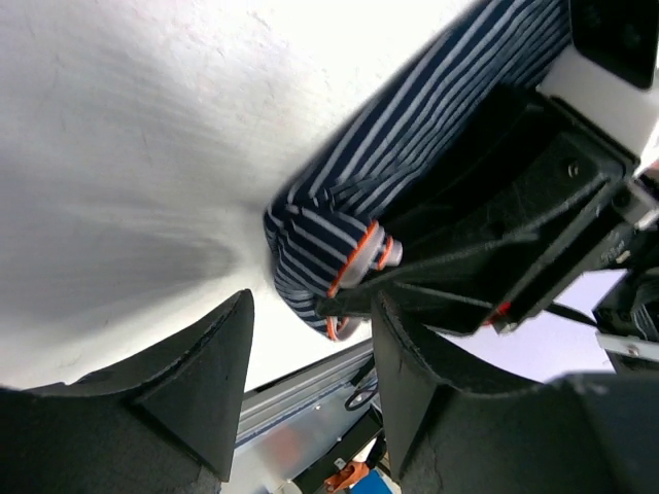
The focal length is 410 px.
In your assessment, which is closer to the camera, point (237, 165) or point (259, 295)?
point (237, 165)

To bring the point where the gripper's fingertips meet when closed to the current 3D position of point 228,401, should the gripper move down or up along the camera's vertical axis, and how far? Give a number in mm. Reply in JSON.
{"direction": "down", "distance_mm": 23}

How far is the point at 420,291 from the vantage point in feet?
0.594

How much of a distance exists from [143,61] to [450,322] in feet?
0.549

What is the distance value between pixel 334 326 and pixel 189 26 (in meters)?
0.136

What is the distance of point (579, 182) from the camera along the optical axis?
141 millimetres

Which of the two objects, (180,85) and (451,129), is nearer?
(180,85)

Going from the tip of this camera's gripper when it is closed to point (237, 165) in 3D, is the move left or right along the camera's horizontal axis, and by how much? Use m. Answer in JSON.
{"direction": "left", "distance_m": 0.022}

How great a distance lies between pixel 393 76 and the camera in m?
0.143

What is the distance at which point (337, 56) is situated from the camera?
0.388 feet

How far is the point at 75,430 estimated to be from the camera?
4.9cm

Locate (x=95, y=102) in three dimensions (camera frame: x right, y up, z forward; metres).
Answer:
(-0.047, 0.031, 0.082)

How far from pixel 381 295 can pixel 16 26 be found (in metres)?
0.111

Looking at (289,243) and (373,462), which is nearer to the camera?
(289,243)

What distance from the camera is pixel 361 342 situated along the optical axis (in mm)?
412

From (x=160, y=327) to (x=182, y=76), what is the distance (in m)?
0.097

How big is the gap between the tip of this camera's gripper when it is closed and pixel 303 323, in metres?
0.108

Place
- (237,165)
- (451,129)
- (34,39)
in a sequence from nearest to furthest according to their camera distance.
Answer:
(34,39) → (237,165) → (451,129)

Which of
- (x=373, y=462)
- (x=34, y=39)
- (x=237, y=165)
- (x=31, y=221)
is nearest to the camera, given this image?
(x=34, y=39)

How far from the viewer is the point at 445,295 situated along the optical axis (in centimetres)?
18.3

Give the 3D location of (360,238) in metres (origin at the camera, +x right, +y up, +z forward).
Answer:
(0.012, 0.005, 0.149)

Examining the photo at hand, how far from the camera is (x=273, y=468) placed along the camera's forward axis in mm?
614

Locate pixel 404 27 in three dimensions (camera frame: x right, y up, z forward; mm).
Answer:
(25, 72, 129)

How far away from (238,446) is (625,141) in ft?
1.190

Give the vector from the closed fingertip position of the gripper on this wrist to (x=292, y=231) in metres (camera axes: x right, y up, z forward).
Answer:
(-0.008, 0.025, 0.001)

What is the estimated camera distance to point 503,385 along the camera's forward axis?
6.5cm

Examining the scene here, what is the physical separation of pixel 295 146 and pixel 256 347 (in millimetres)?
135
